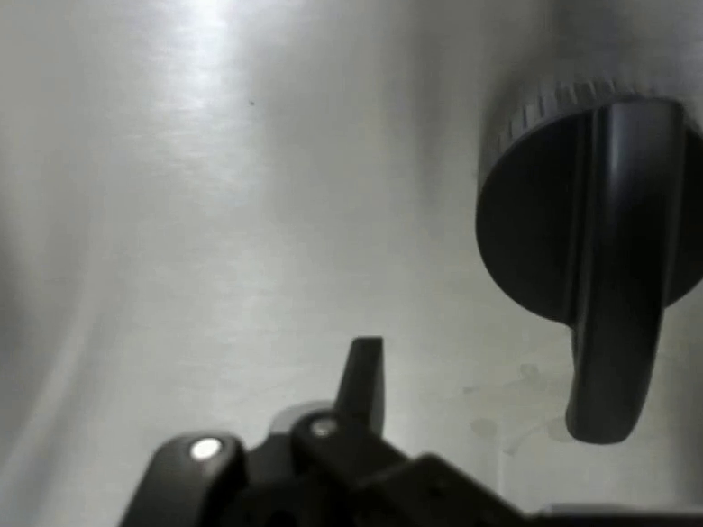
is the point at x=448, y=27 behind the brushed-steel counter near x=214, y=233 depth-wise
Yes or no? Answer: No
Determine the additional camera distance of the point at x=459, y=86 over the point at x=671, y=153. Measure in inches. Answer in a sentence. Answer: The point at x=459, y=86 is farther from the camera than the point at x=671, y=153 by 2.4 in.
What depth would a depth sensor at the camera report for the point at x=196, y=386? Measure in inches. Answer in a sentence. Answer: The estimated depth of the point at x=196, y=386 from the camera is 11.0 in.
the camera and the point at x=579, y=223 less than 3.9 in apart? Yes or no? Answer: No
